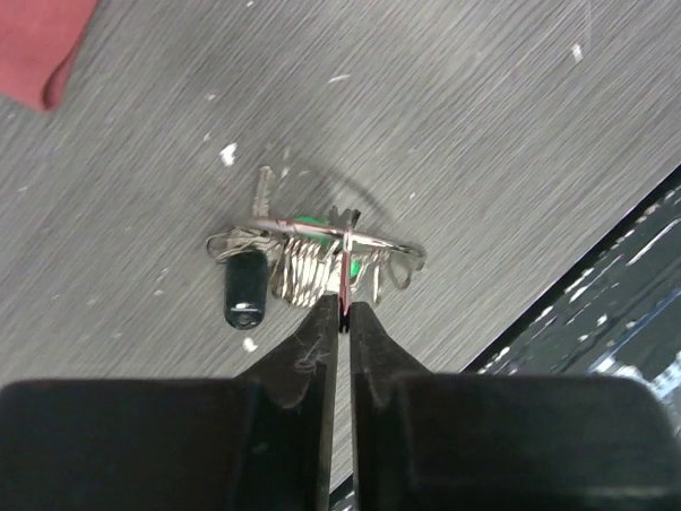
Which is nearer to the camera, would you say: the point at (128, 63) or the point at (119, 328)? -> The point at (128, 63) is nearer.
Depth estimate for the point at (257, 87), please. Measure in centimeters. -> Approximately 20.8 centimeters.
What's the z-distance of the point at (287, 282) from the camera in centimeters? -> The point at (287, 282) sits about 23.8 centimeters away.
Any idea how far the point at (396, 20) is from the point at (128, 63) in centimeters? -> Around 12.4 centimeters, point to point.
